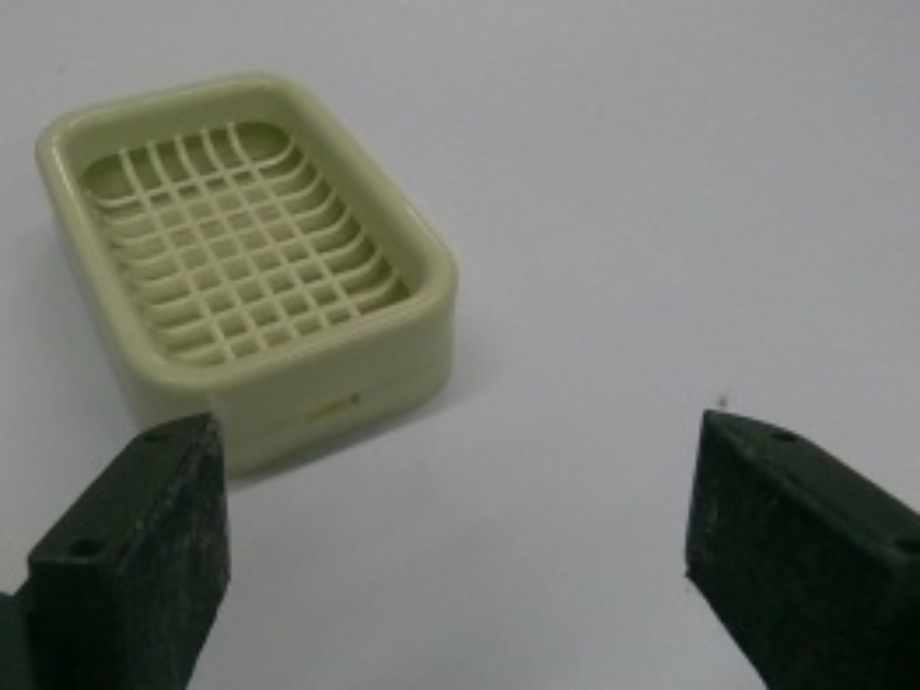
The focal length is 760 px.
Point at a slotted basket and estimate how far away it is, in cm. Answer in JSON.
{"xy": [264, 267], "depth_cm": 21.5}
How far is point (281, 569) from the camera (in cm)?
17.2
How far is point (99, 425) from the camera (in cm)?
19.4
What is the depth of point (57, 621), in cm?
6.9
